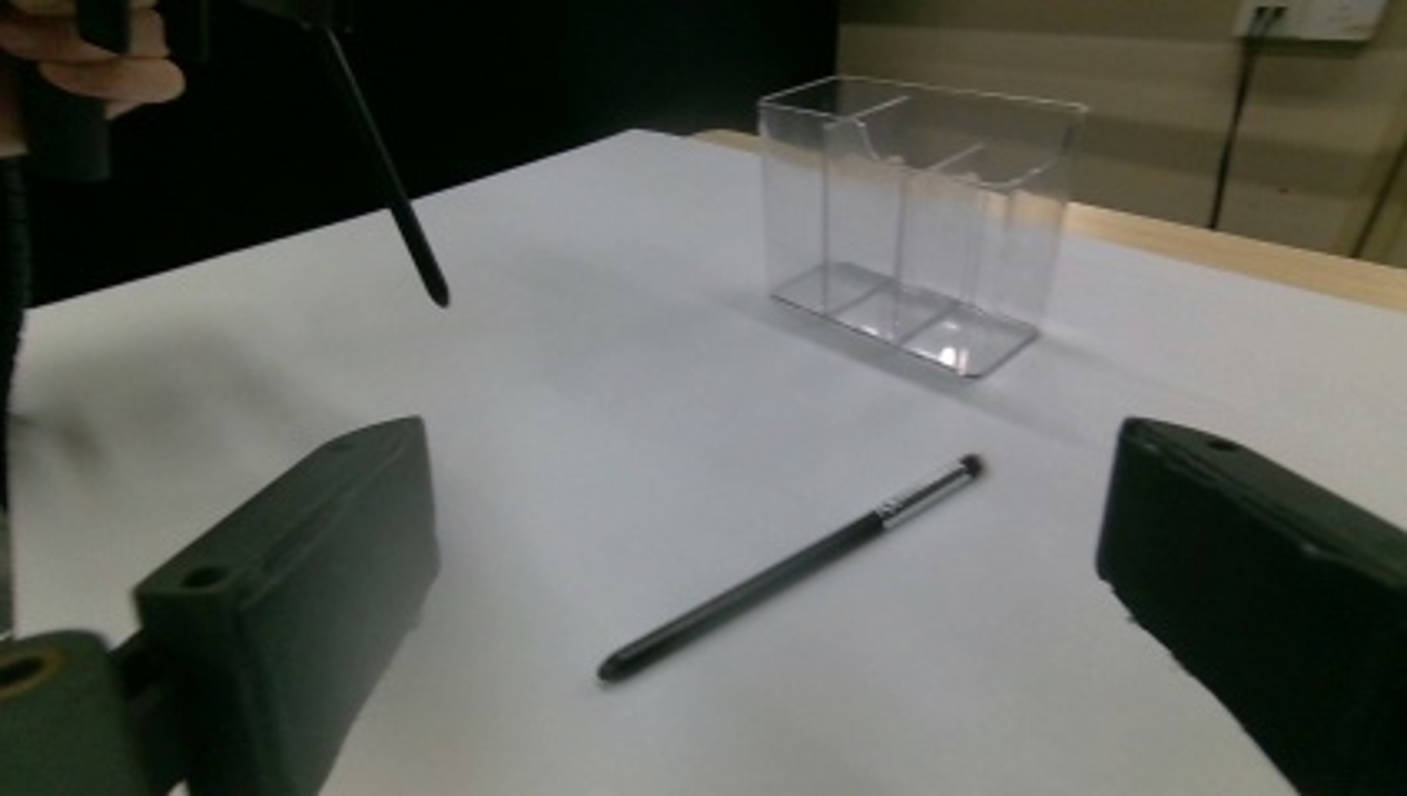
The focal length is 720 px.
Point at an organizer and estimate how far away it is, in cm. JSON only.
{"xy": [917, 174], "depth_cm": 27.8}
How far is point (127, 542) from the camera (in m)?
0.27
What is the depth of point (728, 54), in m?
1.17
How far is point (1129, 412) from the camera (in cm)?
27.7
